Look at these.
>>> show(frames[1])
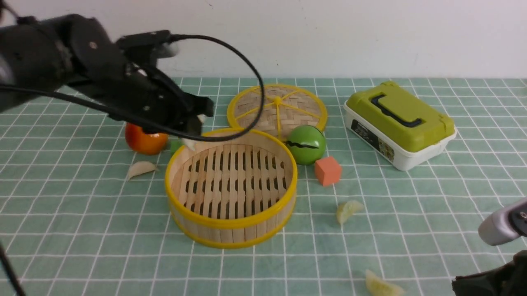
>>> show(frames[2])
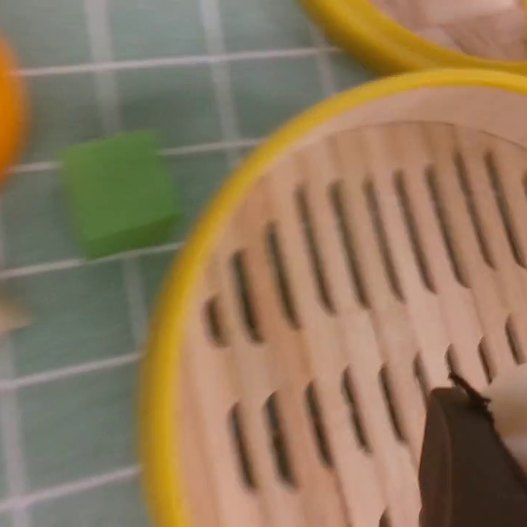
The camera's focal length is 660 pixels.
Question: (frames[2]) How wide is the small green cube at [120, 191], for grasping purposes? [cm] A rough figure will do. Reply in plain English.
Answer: Width-wise, the small green cube at [120, 191] comes in at 4 cm.

